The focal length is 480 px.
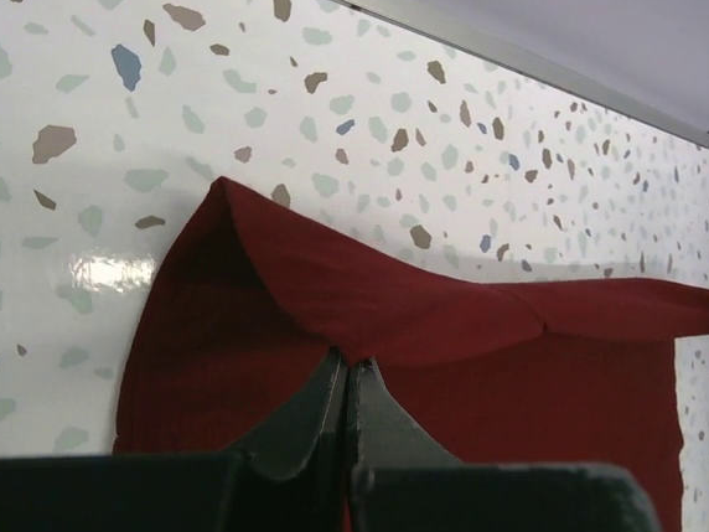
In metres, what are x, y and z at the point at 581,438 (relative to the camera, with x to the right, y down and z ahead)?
(0.219, 0.166, 0.449)

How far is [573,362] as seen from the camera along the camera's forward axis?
0.443m

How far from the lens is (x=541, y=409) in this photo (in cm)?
41.8

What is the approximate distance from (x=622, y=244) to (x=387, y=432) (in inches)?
20.87

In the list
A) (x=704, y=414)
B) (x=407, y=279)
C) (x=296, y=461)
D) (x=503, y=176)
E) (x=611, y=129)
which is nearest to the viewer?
(x=296, y=461)

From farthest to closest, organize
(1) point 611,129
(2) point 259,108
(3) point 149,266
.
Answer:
(1) point 611,129, (2) point 259,108, (3) point 149,266

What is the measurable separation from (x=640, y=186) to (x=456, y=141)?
0.997ft

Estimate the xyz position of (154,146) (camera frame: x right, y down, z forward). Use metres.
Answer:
(-0.103, -0.061, 0.253)

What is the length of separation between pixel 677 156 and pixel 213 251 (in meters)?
0.617

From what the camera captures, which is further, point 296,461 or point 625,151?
point 625,151

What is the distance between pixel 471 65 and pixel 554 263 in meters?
0.195

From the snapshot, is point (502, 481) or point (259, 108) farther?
point (259, 108)

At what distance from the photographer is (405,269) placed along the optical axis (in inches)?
12.52

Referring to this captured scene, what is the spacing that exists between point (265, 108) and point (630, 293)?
36.9cm

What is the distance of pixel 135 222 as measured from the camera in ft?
0.811

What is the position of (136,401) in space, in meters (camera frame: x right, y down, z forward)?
(-0.107, 0.067, 0.240)

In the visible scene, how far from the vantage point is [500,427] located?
0.391 m

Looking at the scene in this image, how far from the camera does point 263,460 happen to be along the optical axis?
0.069 meters

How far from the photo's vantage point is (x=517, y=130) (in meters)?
0.419

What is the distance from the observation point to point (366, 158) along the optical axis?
0.328 meters

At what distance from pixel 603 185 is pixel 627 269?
103 millimetres

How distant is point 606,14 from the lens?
38.4 cm

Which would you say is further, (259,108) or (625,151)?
(625,151)
